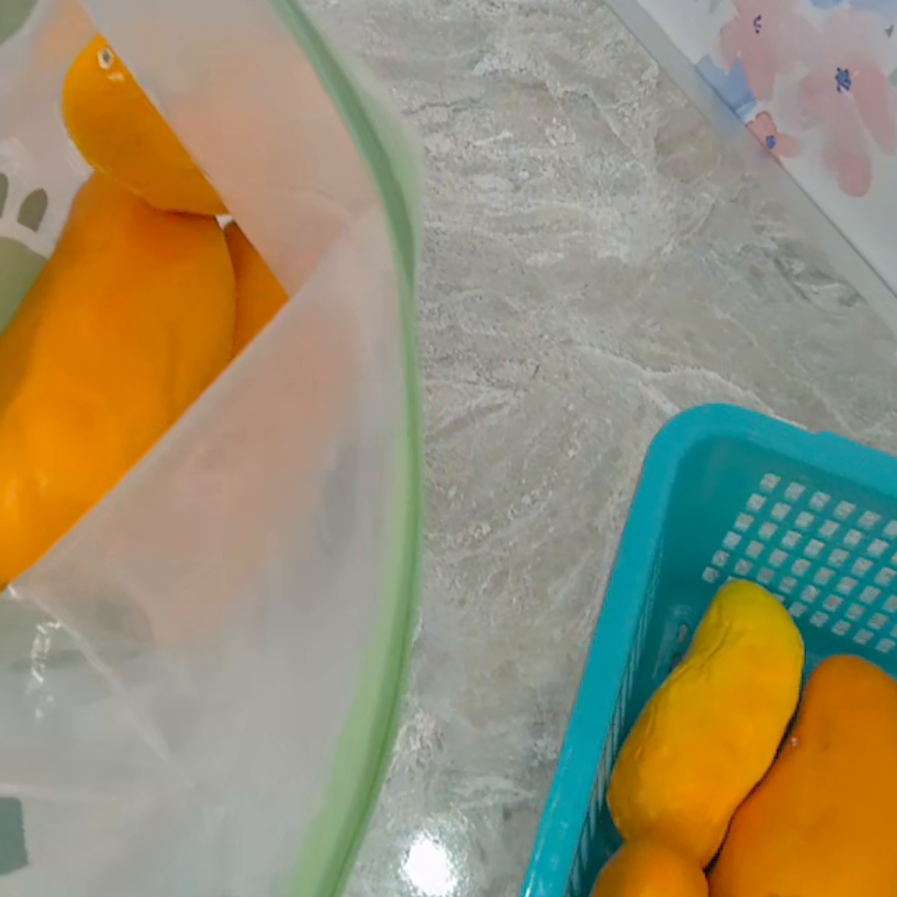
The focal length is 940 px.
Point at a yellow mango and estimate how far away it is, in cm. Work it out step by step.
Pixel: (696, 755)
Opposite edges: (657, 690), (771, 761)
Apparent size = sqrt((771 - 657)^2 + (761 - 690)^2) = 134 px
True size ≈ 5.2 cm
Depth = focal length * true size / apparent size = 940 * 5.2 / 134 = 36.5 cm
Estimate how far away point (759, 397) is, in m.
0.51
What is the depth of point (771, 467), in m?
0.38
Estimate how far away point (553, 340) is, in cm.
50.6
